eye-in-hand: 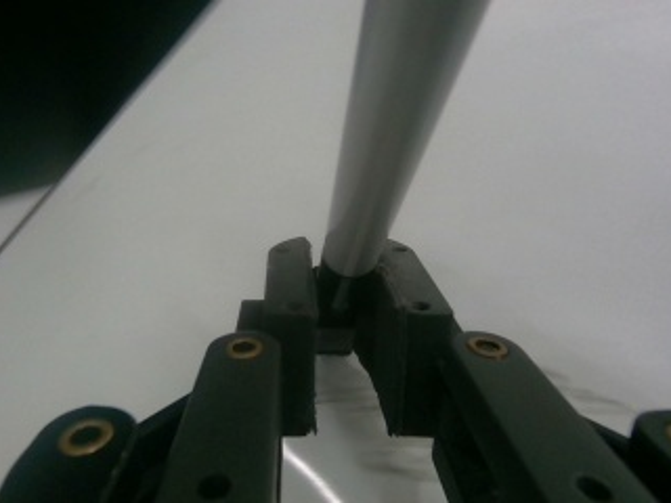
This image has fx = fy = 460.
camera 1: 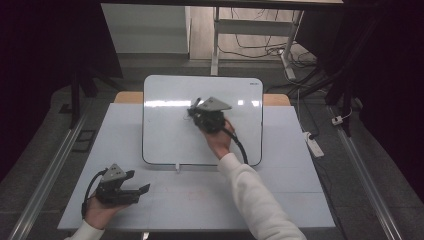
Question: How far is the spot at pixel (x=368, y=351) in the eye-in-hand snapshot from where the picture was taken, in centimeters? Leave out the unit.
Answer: 9.8

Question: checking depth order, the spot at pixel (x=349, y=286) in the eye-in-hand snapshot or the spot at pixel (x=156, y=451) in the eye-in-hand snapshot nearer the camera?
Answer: spot at pixel (x=156, y=451) in the eye-in-hand snapshot

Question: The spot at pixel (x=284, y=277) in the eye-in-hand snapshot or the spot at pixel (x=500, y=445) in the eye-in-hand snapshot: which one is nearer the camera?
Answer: spot at pixel (x=500, y=445) in the eye-in-hand snapshot

